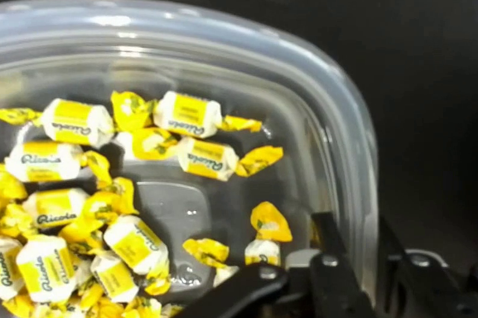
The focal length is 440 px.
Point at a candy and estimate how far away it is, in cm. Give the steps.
Pixel: (64, 268)
Opposite edges: (33, 237), (63, 301)
Size in pixels = √((63 - 33)² + (301 - 237)²) = 71 px
Physical size ≈ 2.8 cm
Distance = focal length × physical size / size in pixels = 440 × 2.8 / 71 = 17.4 cm
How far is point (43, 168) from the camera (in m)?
0.171
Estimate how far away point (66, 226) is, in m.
0.182
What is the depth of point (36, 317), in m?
0.182
